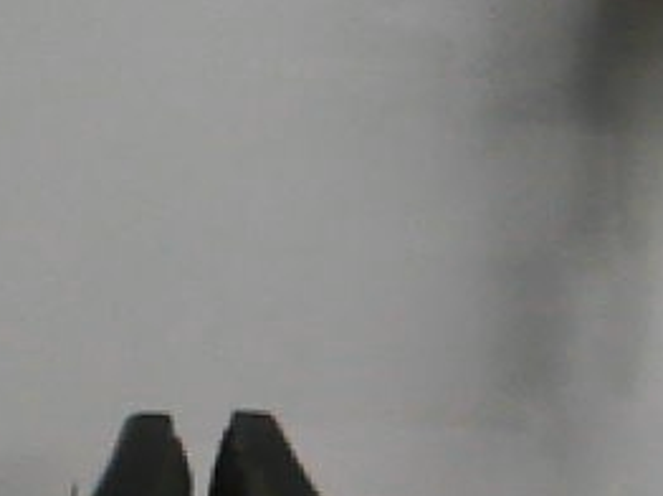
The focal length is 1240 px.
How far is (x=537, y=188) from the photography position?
181 millimetres

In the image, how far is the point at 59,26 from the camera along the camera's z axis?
0.167 m

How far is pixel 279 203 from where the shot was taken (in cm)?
17.8

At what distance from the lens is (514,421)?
195mm

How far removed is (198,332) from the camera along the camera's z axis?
18.5cm

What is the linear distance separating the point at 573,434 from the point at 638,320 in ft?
0.068

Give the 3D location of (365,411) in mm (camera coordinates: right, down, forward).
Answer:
(5, 24, 192)

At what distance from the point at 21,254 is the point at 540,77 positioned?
7.8cm

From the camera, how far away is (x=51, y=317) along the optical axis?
0.182 meters

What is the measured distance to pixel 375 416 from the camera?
193mm

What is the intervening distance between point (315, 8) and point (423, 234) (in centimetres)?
3.7

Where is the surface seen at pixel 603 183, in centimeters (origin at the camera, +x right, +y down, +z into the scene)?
(3.8, -0.9, 18.1)

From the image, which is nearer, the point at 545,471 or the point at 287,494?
the point at 287,494

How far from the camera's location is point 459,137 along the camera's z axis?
0.177 meters

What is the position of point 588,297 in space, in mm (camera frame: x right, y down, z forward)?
(37, 7, 188)

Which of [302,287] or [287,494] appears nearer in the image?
[287,494]

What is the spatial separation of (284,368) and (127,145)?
0.041 metres

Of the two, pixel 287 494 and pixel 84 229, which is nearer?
pixel 287 494

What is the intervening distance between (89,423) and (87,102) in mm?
50

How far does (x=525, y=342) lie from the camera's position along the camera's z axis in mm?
190

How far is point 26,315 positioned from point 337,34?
0.202ft
